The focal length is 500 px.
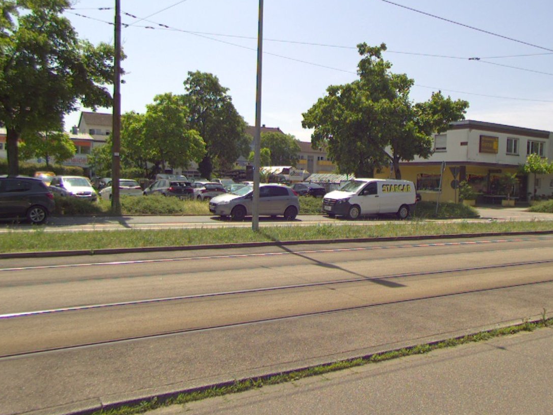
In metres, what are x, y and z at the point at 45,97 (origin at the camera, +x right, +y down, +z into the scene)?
(-8.75, -4.01, 19.05)

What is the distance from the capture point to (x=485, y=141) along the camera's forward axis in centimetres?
4341

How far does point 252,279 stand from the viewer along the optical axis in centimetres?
757

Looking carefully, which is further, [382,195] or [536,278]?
[382,195]

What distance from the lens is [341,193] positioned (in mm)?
23440

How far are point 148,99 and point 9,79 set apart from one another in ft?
104

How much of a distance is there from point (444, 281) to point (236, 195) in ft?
44.3

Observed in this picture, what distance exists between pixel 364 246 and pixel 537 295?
5.02 m

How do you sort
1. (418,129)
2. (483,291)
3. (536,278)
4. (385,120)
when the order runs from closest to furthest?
(483,291), (536,278), (385,120), (418,129)

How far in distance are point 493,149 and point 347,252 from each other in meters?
38.3

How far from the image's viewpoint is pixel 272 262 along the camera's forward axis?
30.4 ft

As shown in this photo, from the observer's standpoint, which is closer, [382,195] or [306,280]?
[306,280]

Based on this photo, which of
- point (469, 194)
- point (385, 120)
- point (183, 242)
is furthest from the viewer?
point (469, 194)

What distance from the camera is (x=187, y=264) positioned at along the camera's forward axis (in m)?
8.76

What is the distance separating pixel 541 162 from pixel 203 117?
3396 cm

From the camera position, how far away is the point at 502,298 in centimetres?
690

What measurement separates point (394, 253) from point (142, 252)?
5187mm

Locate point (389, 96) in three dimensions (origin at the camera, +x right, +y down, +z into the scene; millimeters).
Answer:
(6731, -6352, 29737)

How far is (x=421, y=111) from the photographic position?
30325 millimetres

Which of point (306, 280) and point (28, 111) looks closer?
point (306, 280)

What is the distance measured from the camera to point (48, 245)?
9538 mm

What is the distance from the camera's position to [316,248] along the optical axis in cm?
1122

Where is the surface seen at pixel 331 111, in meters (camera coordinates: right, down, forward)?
(3.11, -5.24, 28.40)
